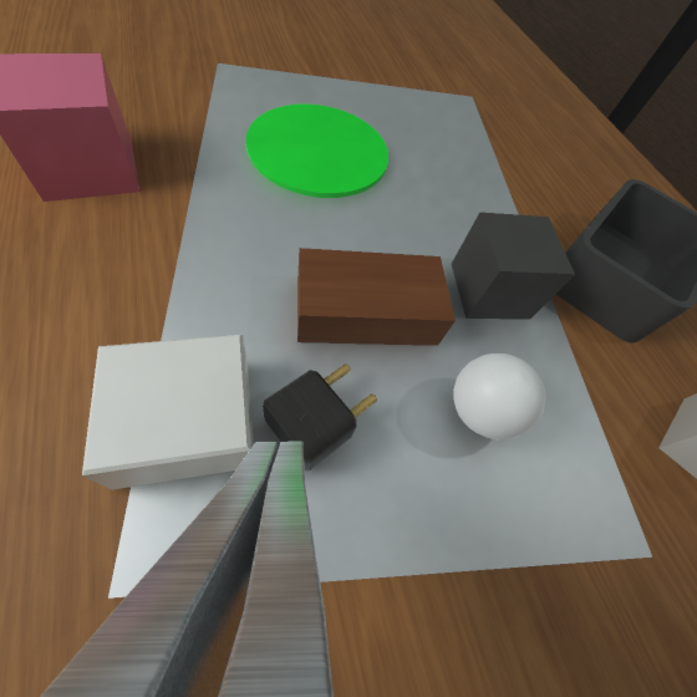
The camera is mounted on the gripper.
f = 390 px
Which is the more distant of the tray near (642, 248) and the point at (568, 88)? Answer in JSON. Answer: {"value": "point at (568, 88)"}
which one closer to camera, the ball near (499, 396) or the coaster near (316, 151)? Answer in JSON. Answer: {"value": "ball"}
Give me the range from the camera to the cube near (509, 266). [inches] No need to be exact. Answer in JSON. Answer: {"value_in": 8}
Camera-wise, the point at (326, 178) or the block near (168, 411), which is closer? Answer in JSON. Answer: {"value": "block near (168, 411)"}
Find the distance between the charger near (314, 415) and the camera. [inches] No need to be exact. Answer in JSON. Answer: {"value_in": 6}
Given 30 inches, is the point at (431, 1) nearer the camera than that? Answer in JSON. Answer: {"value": true}
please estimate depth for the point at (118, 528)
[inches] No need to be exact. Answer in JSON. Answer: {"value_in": 6}
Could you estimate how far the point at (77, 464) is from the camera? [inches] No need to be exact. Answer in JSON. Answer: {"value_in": 6}
